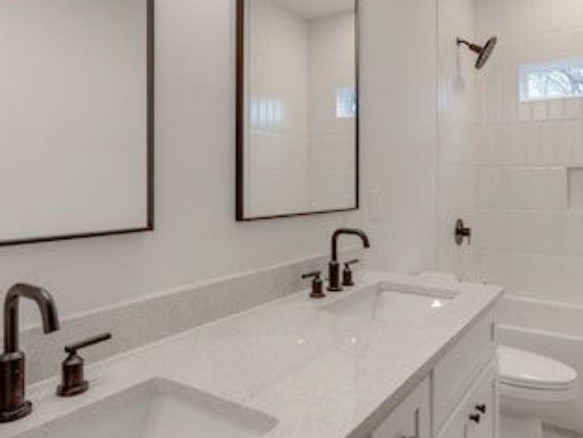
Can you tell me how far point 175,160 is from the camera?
1129mm

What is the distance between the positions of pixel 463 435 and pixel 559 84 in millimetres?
2547

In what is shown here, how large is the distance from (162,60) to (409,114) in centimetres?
147

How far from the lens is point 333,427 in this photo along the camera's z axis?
696 millimetres

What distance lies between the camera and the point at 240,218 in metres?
1.30

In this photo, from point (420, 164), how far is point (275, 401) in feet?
6.01

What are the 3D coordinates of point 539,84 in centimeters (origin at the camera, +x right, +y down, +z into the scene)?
(167, -91, 296)

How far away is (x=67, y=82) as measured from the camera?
0.91m

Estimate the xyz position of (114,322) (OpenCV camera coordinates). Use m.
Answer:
(-0.36, 0.20, 0.98)

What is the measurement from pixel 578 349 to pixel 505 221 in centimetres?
101

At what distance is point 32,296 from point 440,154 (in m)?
2.33

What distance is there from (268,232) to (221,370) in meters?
0.57

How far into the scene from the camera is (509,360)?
211 centimetres

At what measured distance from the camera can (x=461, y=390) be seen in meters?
1.25

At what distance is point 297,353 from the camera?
101 cm

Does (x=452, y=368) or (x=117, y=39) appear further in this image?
(x=452, y=368)

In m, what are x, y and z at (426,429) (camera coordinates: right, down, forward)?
(0.29, 0.45, 1.03)

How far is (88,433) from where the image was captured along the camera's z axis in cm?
80

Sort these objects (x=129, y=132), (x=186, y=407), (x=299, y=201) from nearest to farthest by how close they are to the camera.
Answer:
(x=186, y=407) → (x=129, y=132) → (x=299, y=201)

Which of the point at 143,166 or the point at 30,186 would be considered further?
the point at 143,166

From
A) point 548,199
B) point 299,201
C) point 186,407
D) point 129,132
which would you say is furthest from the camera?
point 548,199

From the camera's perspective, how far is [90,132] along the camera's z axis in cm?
94

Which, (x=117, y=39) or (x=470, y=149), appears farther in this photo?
(x=470, y=149)
